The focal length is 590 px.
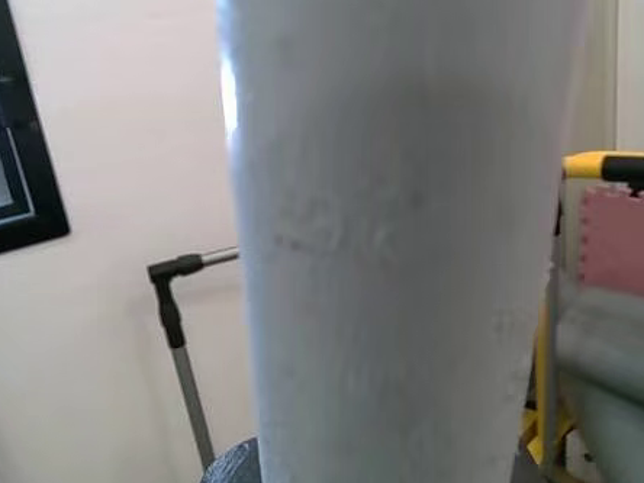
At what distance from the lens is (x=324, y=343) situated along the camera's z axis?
77 millimetres

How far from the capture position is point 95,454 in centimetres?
93.7

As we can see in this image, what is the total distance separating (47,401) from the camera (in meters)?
0.85

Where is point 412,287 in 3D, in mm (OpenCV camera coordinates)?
(11, 6, 71)

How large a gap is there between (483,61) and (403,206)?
1.8 centimetres

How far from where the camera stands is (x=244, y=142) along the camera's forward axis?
0.07m

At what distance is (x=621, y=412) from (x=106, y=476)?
831 millimetres

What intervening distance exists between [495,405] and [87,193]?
792mm

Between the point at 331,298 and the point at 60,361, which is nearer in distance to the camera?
the point at 331,298

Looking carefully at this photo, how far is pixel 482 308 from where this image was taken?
7.3cm

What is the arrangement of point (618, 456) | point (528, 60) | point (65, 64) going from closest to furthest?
point (528, 60) < point (65, 64) < point (618, 456)

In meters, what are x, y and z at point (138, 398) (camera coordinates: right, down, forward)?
(-0.293, 0.250, 0.943)

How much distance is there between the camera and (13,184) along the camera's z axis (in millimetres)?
756

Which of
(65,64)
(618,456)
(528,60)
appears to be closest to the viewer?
(528,60)

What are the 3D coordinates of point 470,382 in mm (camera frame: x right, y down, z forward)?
(19, 18, 77)

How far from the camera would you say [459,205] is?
2.67 inches

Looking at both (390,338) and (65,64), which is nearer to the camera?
(390,338)

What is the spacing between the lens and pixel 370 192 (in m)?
0.07

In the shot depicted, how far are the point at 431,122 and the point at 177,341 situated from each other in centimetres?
79.1

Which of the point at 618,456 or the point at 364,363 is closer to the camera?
the point at 364,363

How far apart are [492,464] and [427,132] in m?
0.05

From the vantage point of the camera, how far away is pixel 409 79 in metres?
0.06
